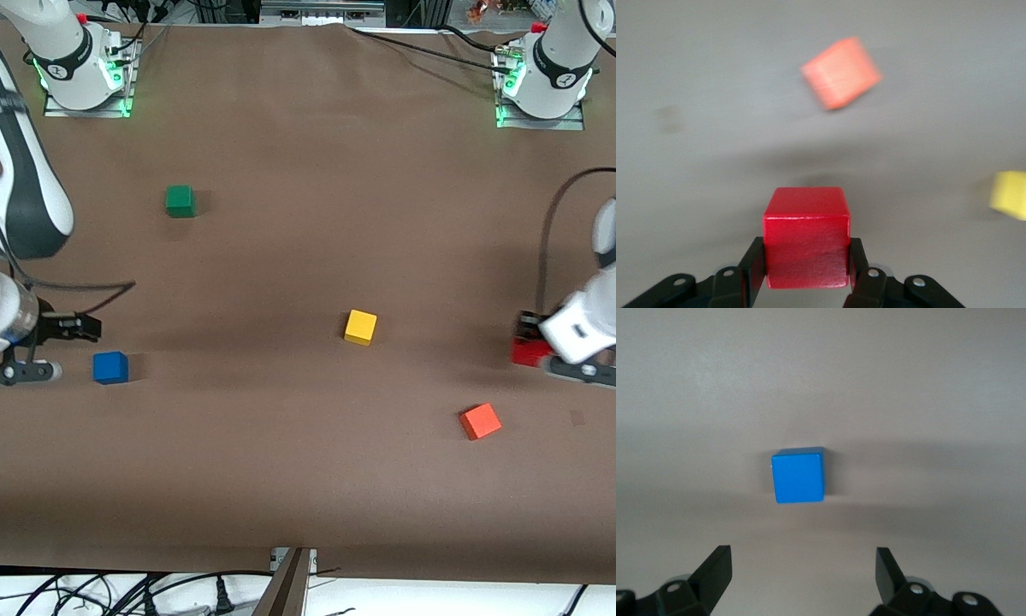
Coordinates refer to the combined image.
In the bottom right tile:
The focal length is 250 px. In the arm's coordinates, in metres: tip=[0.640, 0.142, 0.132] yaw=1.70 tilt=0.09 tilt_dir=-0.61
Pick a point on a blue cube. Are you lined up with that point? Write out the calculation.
Blue cube: at (799, 476)
Spot straight below the gripper: (816, 505)
Gap right in the image ≈ -0.017 m
Gap up in the image ≈ 0.030 m
Image right, in the arm's axes = (cos(yaw), sin(yaw)) = (cos(1.70), sin(1.70)) = (-0.129, 0.992)
Image up, in the arm's axes = (-sin(yaw), cos(yaw)) = (-0.992, -0.129)
Move = gap right × image right + gap up × image up = -0.017 × (-0.129, 0.992) + 0.030 × (-0.992, -0.129) = (-0.028, -0.021) m
New position = tip + move = (0.640, 0.142) + (-0.028, -0.021) = (0.612, 0.121) m
Length of the move = √((-0.028)² + (-0.021)²) = 0.035 m
Lined up (within 0.02 m)? 0.035 ≥ 0.02, so no
